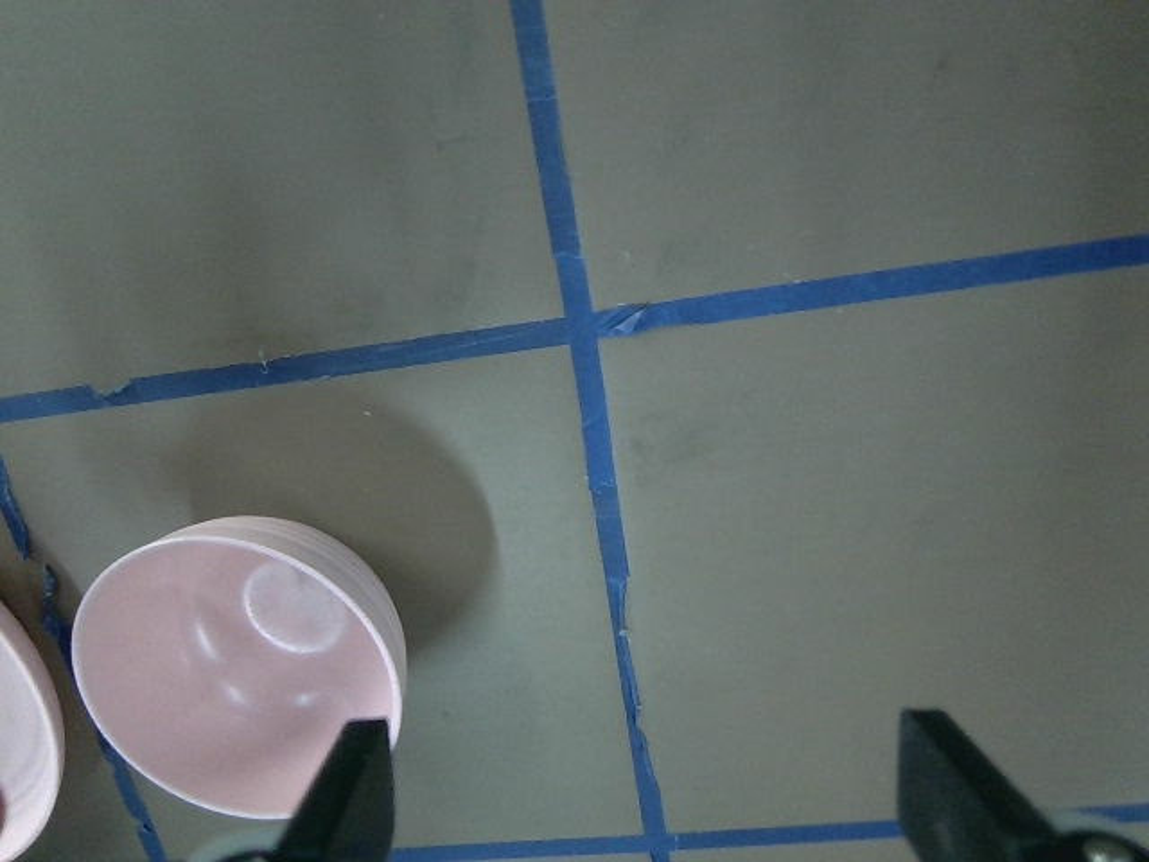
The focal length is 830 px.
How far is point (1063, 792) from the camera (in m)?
0.34
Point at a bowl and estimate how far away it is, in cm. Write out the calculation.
Position in the image: (241, 636)
Edges: (117, 746), (373, 572)
Size in the image = √((373 - 117)² + (746 - 572)²) = 310 px
True size ≈ 11.8 cm
Depth = focal length · true size / size in the image = 830 · 11.8 / 310 = 31.6 cm
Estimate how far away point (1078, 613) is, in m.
0.31
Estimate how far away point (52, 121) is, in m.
0.28
